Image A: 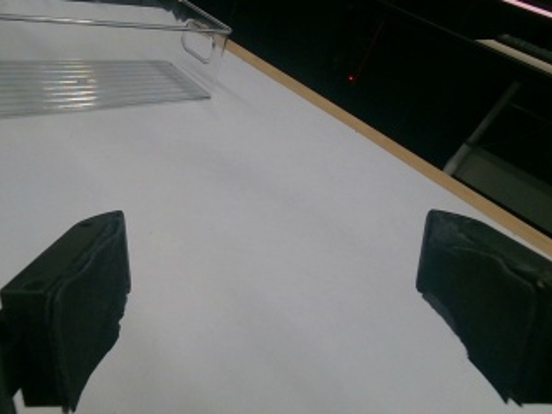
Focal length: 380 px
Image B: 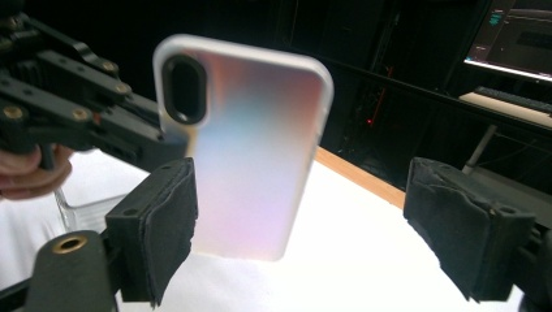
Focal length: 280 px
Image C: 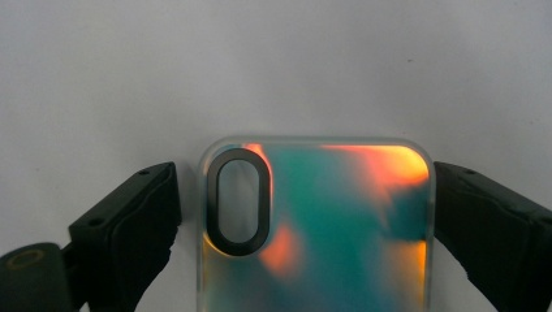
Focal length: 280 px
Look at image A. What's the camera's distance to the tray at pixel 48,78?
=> 31.7 centimetres
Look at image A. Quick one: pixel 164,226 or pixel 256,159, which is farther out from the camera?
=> pixel 256,159
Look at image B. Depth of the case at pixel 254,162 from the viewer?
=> 14.3 centimetres
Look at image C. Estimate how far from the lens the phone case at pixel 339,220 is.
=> 8.6 centimetres
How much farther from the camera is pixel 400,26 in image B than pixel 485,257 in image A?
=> 161.7 centimetres
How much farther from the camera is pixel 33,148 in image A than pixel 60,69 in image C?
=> 14.7 centimetres
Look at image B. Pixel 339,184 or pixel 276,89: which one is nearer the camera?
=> pixel 276,89
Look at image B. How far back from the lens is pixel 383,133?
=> 183.0 centimetres
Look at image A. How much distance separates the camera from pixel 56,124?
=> 27.3 centimetres
